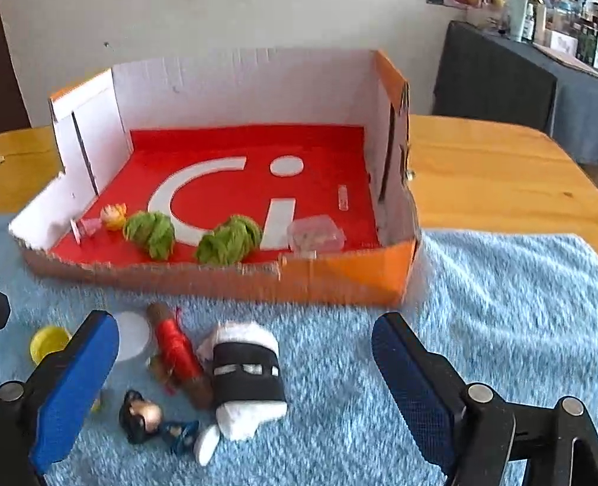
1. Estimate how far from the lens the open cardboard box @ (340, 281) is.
19.5 centimeters
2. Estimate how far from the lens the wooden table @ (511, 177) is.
34.4 centimeters
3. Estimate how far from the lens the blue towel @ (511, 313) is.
20.7 centimeters
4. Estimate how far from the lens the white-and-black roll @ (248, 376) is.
16.4 centimeters
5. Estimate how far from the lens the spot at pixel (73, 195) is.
27.7 centimeters
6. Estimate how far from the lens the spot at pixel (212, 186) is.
31.7 centimeters
